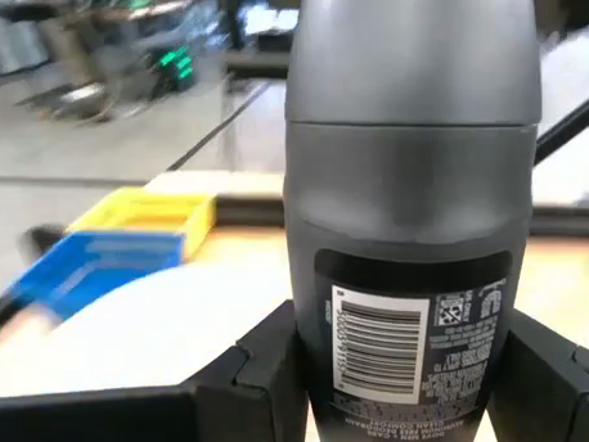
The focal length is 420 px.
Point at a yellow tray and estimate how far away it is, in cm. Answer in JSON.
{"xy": [135, 210], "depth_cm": 61.2}
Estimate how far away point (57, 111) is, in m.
3.798
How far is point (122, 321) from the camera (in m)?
0.161
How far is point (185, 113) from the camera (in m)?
3.862
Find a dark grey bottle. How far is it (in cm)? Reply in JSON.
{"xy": [412, 104], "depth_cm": 6.0}
